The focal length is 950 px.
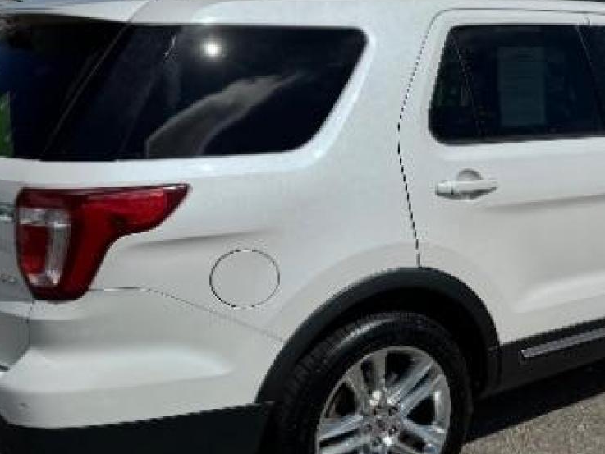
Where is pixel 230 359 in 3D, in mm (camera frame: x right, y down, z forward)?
(-208, 384, 2789)

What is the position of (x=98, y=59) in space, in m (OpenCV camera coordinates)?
(-0.57, -0.48, 2.82)

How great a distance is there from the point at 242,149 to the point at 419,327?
2.85 feet

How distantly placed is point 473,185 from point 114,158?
3.98ft

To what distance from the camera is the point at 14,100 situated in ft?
9.85

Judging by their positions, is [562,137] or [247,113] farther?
[562,137]

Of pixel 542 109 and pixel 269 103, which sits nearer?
pixel 269 103

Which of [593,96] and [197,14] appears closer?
[197,14]

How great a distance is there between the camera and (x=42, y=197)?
264cm

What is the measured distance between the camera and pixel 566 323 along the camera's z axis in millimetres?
3603

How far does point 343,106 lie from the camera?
3.00 metres

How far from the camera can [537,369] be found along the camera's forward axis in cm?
359

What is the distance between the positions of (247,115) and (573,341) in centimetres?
165

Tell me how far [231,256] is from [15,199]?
60 cm

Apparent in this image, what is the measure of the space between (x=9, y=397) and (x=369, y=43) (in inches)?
60.4

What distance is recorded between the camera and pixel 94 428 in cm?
269

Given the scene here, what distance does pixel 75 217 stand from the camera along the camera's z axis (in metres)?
2.62

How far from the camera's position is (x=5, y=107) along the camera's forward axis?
119 inches

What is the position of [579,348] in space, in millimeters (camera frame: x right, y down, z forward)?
(1100, 481, 3683)

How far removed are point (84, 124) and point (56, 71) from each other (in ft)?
0.98

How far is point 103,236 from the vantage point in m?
2.62
